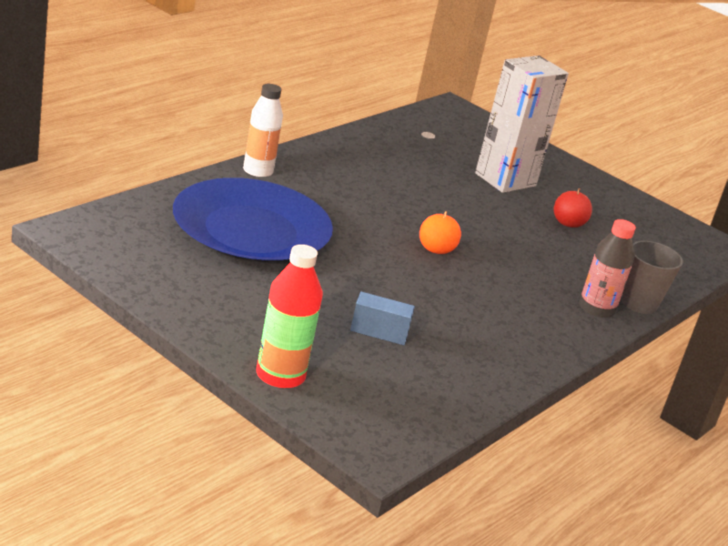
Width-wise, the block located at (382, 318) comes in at 0.07 m.
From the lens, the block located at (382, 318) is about 1.69 m away.
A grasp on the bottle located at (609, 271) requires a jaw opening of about 0.05 m.
